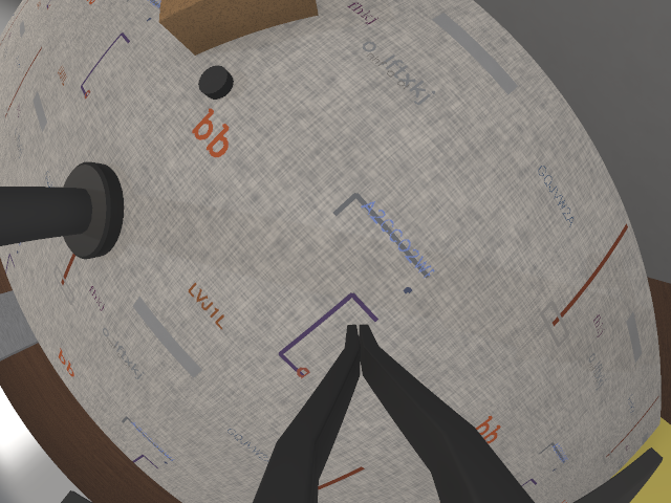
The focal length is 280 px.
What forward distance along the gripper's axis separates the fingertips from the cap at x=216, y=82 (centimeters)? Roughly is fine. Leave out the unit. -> 6
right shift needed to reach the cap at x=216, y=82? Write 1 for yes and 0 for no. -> 0
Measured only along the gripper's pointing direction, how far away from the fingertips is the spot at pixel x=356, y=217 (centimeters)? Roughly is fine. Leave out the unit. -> 7
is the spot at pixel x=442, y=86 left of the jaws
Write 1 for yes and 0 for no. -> 0
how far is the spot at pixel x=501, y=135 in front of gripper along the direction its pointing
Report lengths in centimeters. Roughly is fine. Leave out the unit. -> 6
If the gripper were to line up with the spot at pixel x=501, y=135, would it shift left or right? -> right
